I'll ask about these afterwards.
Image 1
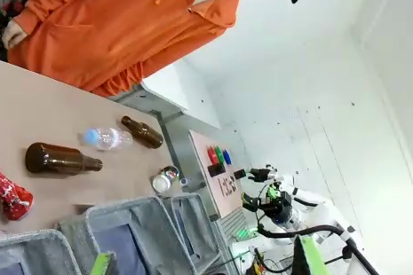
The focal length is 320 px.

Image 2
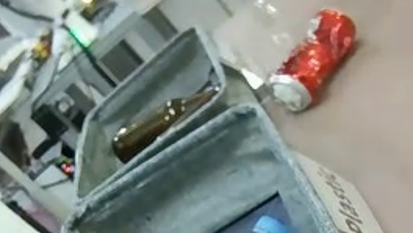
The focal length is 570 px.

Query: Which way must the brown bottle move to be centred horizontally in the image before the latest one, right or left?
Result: right
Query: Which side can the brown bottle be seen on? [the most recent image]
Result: left
